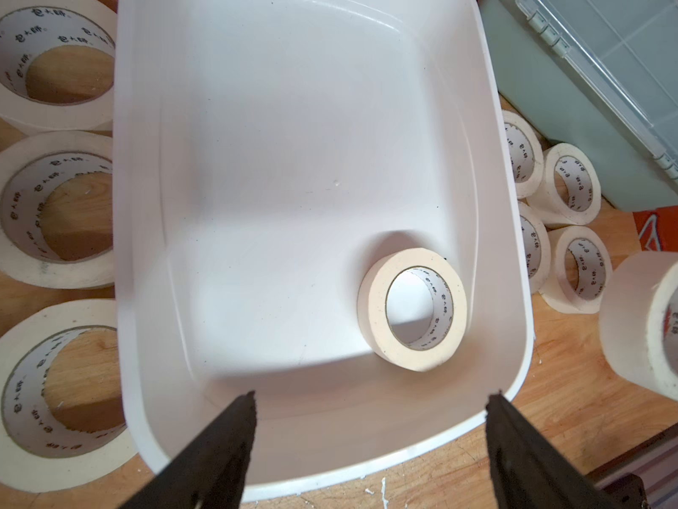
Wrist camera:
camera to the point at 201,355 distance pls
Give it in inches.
10.3 in

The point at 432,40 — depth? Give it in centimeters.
33.8 cm

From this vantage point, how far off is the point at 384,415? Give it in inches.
10.2 in

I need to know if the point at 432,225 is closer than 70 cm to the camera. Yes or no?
yes

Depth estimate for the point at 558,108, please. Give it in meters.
0.342 m

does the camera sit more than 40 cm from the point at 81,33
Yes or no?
no

